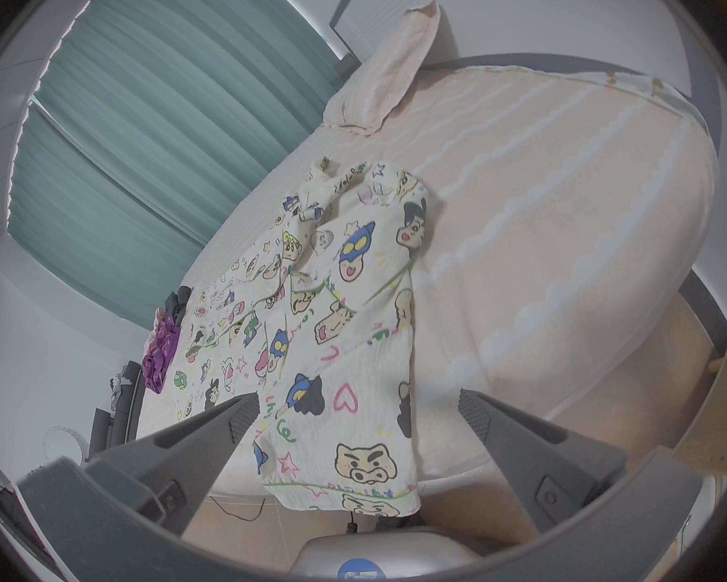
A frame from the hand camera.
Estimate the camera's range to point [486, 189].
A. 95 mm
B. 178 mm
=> B. 178 mm
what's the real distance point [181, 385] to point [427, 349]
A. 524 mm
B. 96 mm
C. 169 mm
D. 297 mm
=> A. 524 mm
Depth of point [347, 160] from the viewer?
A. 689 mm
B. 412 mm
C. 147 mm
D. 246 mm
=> B. 412 mm
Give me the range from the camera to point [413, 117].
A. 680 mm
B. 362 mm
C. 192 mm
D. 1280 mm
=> B. 362 mm
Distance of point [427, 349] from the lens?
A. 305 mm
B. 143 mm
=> B. 143 mm
